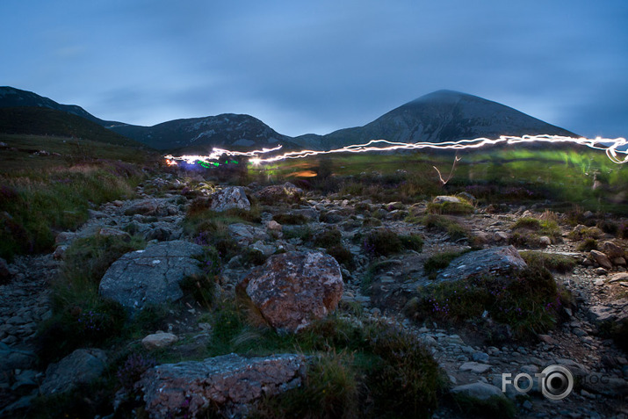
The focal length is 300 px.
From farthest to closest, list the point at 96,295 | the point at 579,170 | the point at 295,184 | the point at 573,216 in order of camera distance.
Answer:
the point at 579,170
the point at 295,184
the point at 573,216
the point at 96,295

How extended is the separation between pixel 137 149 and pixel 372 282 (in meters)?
84.9

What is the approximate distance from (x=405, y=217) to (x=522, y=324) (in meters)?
9.56

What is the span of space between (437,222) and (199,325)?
9.57 meters

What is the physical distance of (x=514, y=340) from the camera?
15.1 feet

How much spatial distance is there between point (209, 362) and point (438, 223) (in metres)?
10.3

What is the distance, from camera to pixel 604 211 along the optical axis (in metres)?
12.6

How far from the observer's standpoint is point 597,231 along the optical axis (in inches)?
364

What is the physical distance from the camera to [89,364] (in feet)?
12.5

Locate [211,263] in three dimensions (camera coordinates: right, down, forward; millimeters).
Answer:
(-2288, 1213, 6617)

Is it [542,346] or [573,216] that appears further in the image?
[573,216]

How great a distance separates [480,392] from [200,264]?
18.3ft

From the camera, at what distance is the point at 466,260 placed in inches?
253

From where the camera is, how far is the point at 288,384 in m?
3.09

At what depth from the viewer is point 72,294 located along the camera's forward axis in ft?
17.7

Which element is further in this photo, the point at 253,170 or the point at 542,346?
the point at 253,170

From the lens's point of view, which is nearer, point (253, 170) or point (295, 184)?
point (295, 184)

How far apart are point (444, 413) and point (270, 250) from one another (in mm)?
5732

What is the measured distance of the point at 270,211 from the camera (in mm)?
15406

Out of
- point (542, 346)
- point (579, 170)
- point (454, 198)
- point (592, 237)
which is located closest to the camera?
point (542, 346)

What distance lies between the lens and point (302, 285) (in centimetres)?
473

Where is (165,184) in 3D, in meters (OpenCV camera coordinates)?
(-11.90, -1.97, 23.83)

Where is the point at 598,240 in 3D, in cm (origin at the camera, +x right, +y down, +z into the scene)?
(852, 92, 890)
